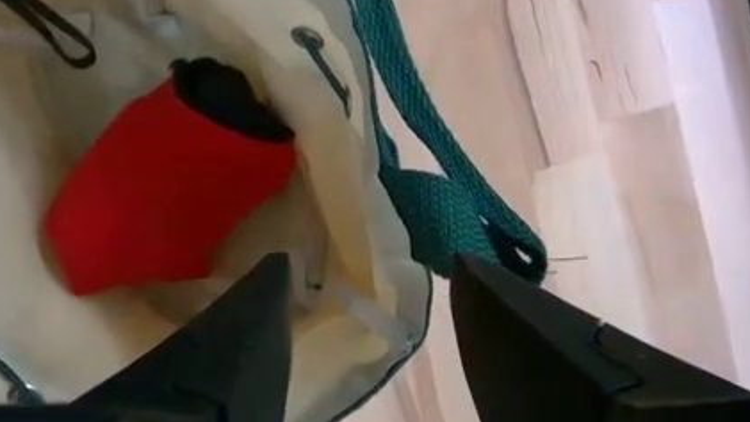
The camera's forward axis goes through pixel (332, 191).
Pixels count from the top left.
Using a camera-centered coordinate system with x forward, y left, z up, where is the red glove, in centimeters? (22.2, 5.2, 1.0)
